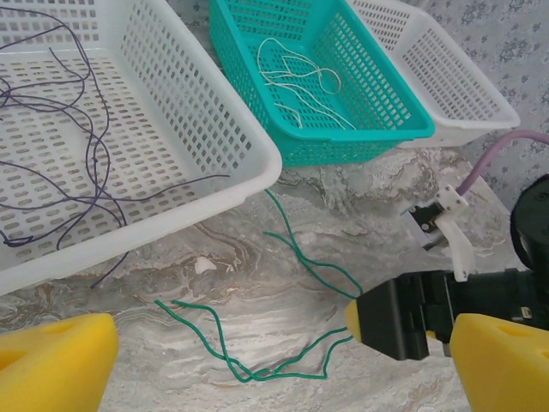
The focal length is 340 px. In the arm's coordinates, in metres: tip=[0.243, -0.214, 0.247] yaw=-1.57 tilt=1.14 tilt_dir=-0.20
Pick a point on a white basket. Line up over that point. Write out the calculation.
White basket: pixel (172, 221)
Where the gripper would land: below the picture
Offset right in the picture ≈ -0.034 m
Offset up in the picture ≈ 0.106 m
Picture right, in the arm's axes = (cos(yaw), sin(yaw)) = (cos(-1.57), sin(-1.57)) = (0.001, -1.000)
Picture up, in the arm's axes = (-sin(yaw), cos(yaw)) = (1.000, 0.001)
Move = offset right * picture right + offset up * picture up = -0.034 * (0.001, -1.000) + 0.106 * (1.000, 0.001) = (0.106, 0.034) m
New position = tip + move = (0.243, -0.214) + (0.106, 0.034) = (0.349, -0.180) m
Distance to move = sqrt(0.106^2 + 0.034^2) = 0.111 m
Lined up to begin with (within 0.02 m)? 0.111 >= 0.02, so no
